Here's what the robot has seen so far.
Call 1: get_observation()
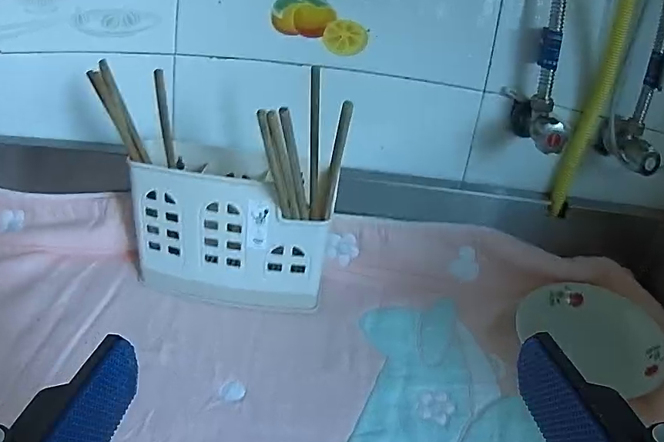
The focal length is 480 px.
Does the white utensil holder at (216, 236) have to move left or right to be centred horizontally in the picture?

right

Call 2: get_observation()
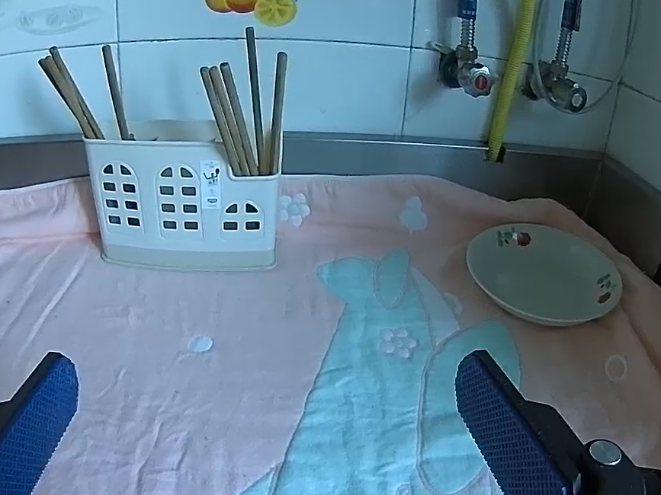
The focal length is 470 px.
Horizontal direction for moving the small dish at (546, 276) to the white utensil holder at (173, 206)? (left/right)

left

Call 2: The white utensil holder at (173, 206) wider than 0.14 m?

Yes.

